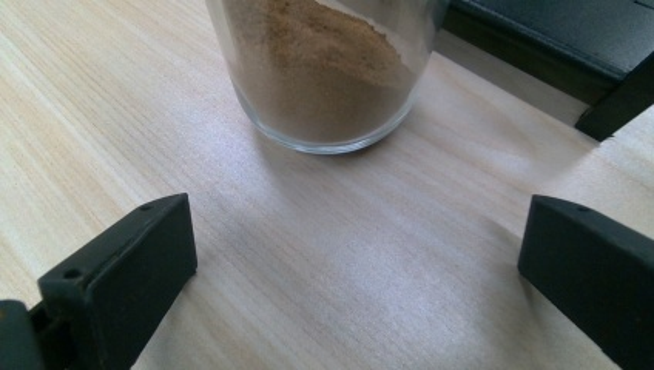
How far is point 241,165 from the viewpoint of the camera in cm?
14.8

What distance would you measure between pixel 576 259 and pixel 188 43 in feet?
0.64

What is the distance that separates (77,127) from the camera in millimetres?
155

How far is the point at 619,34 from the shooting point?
160mm

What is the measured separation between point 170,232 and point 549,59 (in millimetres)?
180

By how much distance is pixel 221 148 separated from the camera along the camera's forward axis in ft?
0.50

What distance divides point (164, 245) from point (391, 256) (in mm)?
82

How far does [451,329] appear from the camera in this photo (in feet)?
0.39

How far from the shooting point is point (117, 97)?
164 mm

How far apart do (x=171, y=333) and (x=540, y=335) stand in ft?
0.40

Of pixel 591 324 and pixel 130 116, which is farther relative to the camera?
pixel 130 116

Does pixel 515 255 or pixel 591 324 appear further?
pixel 515 255

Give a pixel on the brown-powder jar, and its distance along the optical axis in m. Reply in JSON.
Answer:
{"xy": [323, 70], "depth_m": 0.107}

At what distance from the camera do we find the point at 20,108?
0.521ft

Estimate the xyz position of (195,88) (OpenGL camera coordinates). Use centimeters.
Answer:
(-6.6, 4.9, -16.9)

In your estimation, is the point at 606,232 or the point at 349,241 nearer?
the point at 606,232

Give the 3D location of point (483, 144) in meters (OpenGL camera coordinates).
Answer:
(0.074, 0.019, -0.157)

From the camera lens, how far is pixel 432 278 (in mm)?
127
